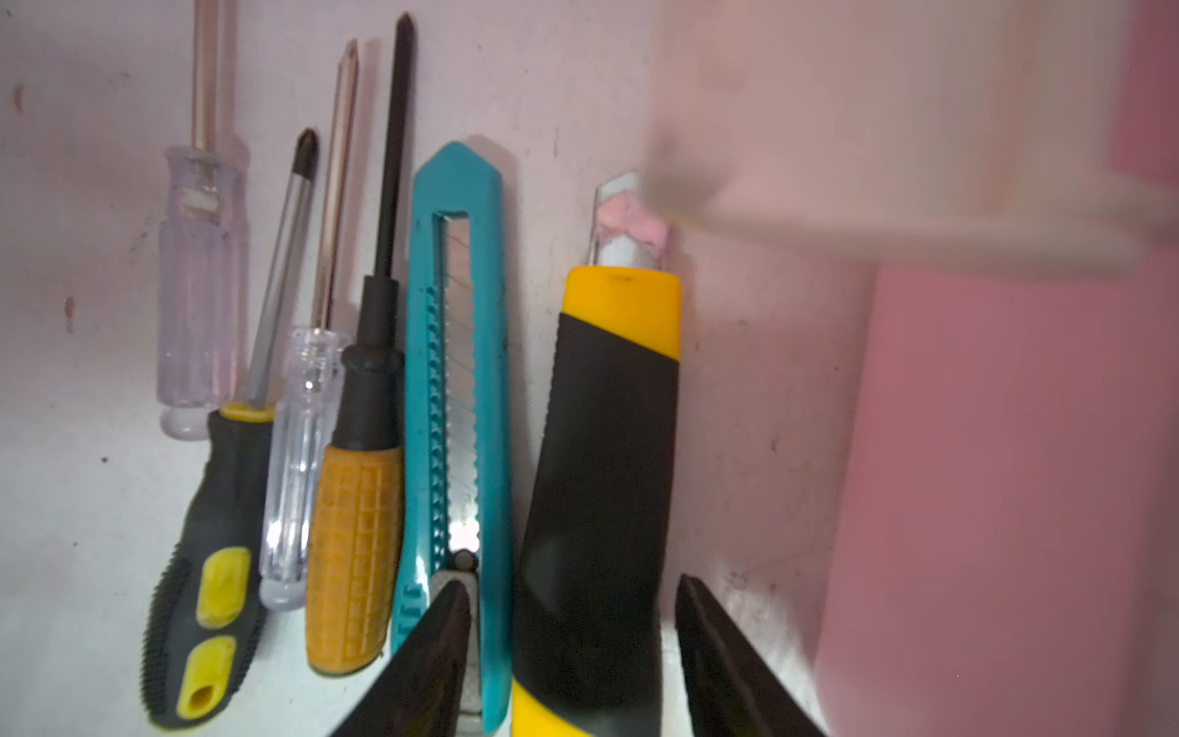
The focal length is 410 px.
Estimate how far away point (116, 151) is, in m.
0.126
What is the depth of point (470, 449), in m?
0.110
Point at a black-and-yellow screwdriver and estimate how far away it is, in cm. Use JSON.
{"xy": [206, 615], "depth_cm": 10.8}
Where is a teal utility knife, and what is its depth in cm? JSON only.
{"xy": [456, 546], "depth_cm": 11.1}
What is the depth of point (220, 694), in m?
0.114
